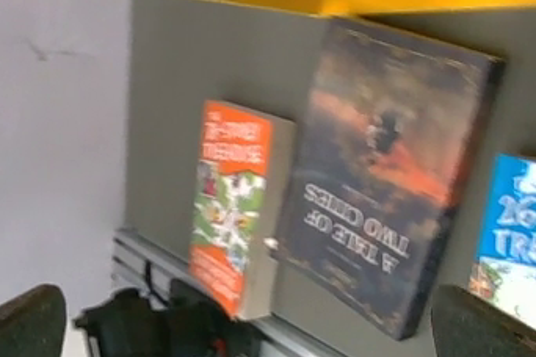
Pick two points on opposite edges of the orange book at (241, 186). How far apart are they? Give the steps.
Actual span ≈ 20.4 cm
Edge pixels: (227, 311), (251, 109)
Apparent span = √((251 − 227)² + (311 − 109)²) = 203 px
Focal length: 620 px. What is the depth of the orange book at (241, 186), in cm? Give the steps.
Depth = focal length × actual span / apparent span = 620 × 20.4 / 203 = 62.3 cm
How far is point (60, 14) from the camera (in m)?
0.844
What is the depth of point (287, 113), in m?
0.573
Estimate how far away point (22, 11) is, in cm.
81.7
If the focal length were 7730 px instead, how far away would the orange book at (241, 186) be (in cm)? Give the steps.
Depth = focal length × actual span / apparent span = 7730 × 20.4 / 203 = 776.8 cm
